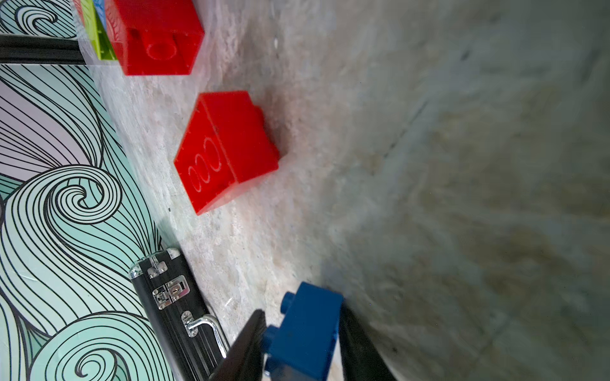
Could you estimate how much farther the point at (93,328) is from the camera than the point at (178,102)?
Approximately 9.8 in
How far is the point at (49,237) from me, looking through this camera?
Approximately 15.0 in
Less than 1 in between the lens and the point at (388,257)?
No
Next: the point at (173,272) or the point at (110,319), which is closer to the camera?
The point at (173,272)
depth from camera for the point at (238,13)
Approximately 3.3 in
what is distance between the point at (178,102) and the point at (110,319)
Approximately 19.7 in
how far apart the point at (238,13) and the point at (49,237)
Approximately 21.8 in
